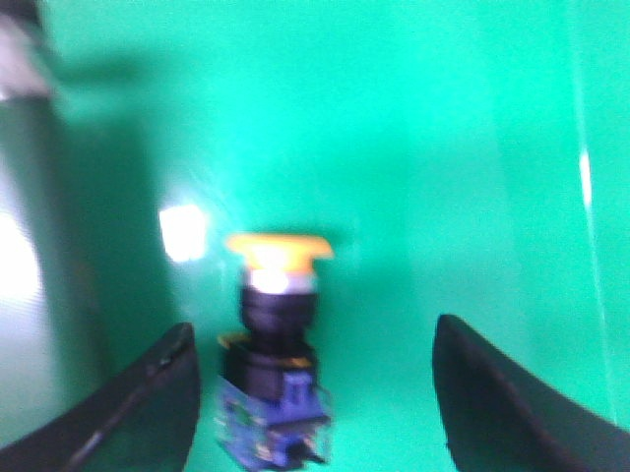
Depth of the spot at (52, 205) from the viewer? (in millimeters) 128 mm
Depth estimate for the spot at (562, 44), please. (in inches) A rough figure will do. 8 in
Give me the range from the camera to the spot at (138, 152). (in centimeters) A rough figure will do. 19 cm
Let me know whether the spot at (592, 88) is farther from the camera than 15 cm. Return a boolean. True
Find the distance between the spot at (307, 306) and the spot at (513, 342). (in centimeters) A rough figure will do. 10 cm
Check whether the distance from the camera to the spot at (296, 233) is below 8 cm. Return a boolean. False
